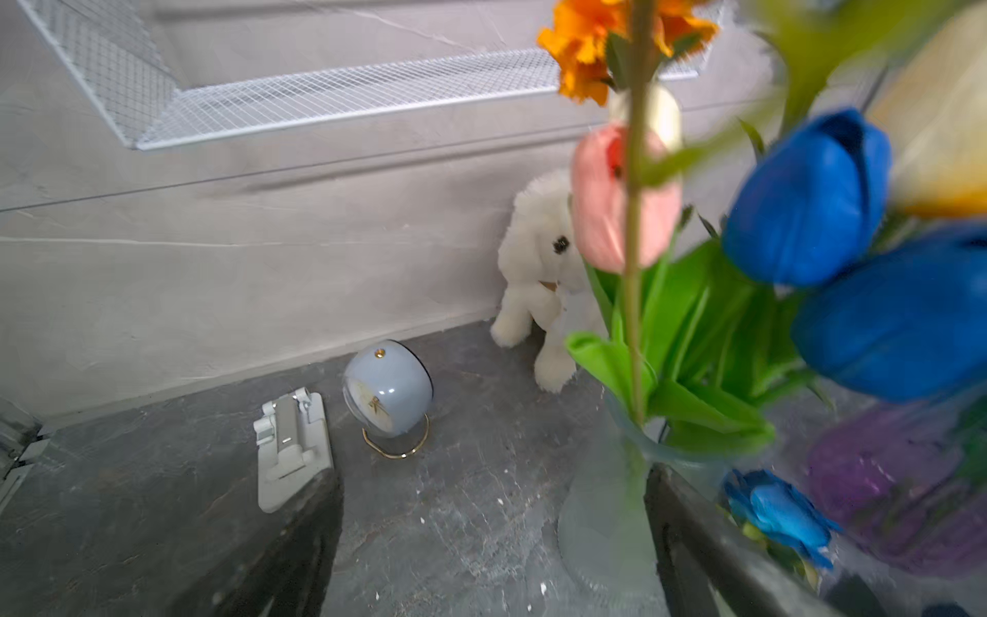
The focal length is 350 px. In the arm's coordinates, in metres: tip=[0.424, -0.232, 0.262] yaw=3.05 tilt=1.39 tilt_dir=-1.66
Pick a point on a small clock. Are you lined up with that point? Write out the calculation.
Small clock: at (388, 390)
Going straight down, the gripper lands: below the image
Offset right in the image ≈ -0.101 m
Offset up in the image ≈ 0.157 m
Image right, in the arm's axes = (cos(yaw), sin(yaw)) = (cos(3.05), sin(3.05)) = (-0.996, 0.091)
Image up, in the arm's axes = (-sin(yaw), cos(yaw)) = (-0.091, -0.996)
Move = offset right * image right + offset up * image up = -0.101 * (-0.996, 0.091) + 0.157 * (-0.091, -0.996) = (0.086, -0.166) m
Goal = tip + move = (0.424, -0.232) + (0.086, -0.166) = (0.510, -0.398) m
Distance to move = sqrt(0.086^2 + (-0.166)^2) = 0.187 m
Lined up (within 0.02 m)? 0.187 >= 0.02, so no
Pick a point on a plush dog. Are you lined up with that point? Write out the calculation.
Plush dog: at (540, 276)
Going straight down, the gripper lands: below the image
Offset right in the image ≈ 0.046 m
Offset up in the image ≈ 0.245 m
Image right, in the arm's axes = (cos(yaw), sin(yaw)) = (cos(3.05), sin(3.05)) = (-0.996, 0.091)
Image up, in the arm's axes = (-sin(yaw), cos(yaw)) = (-0.091, -0.996)
Move = offset right * image right + offset up * image up = 0.046 * (-0.996, 0.091) + 0.245 * (-0.091, -0.996) = (-0.068, -0.240) m
Goal = tip + move = (0.424, -0.232) + (-0.068, -0.240) = (0.356, -0.472) m
Distance to move = sqrt((-0.068)^2 + (-0.240)^2) = 0.249 m
Lined up (within 0.02 m)? 0.249 >= 0.02, so no
